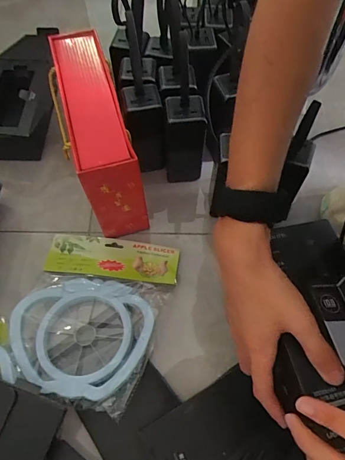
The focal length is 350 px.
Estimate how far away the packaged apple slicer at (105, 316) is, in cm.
43.7
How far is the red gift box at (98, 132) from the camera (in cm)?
50.0
